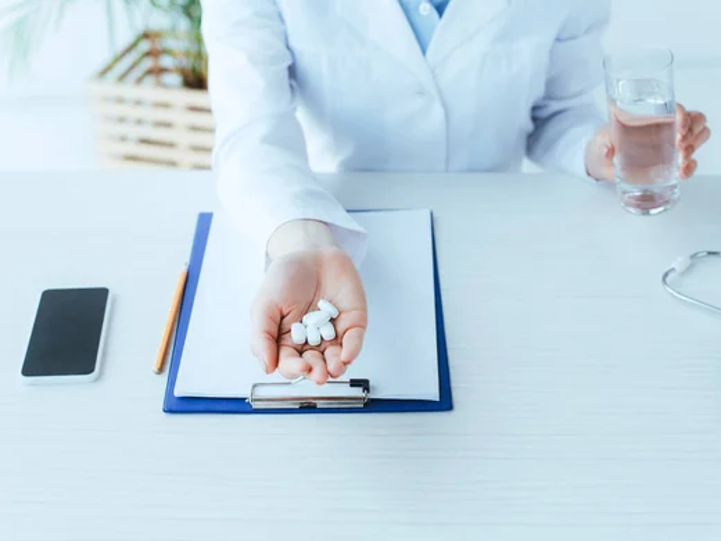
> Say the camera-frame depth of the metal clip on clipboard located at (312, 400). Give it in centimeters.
About 125 cm.
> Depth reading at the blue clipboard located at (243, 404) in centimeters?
It's about 126 cm away.
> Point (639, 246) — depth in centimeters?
It's 142 cm away.
